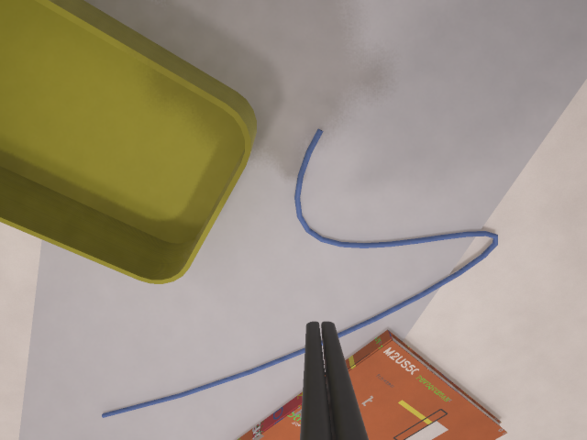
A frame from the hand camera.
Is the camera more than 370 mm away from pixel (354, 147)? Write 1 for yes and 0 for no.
0
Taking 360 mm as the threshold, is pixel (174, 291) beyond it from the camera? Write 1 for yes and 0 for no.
0
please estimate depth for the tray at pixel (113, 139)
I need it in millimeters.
About 200 mm.
